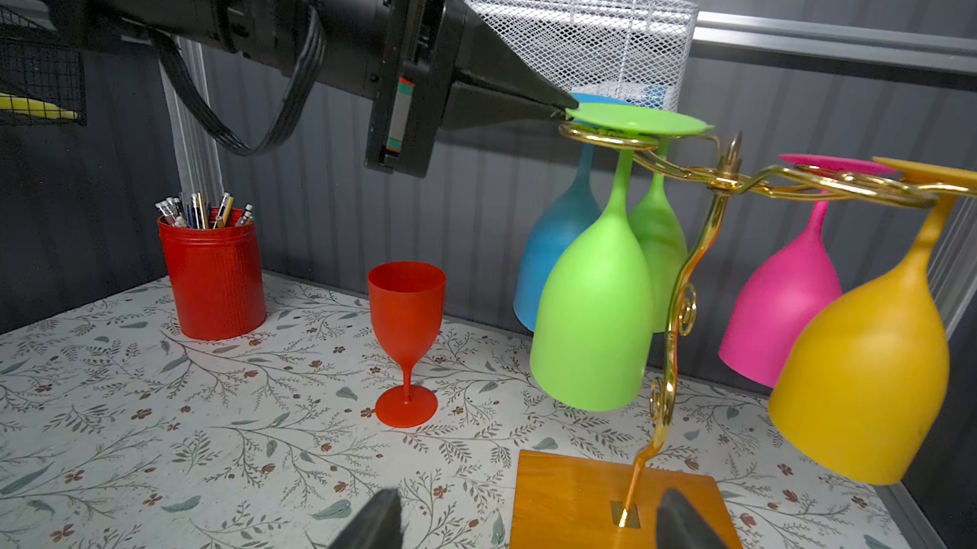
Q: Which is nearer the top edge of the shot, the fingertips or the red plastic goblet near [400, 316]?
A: the red plastic goblet near [400, 316]
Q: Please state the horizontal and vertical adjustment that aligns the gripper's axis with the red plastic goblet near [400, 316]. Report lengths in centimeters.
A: left 12.9 centimeters; down 13.3 centimeters
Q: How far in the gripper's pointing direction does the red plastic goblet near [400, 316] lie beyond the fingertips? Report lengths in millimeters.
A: about 296 millimeters
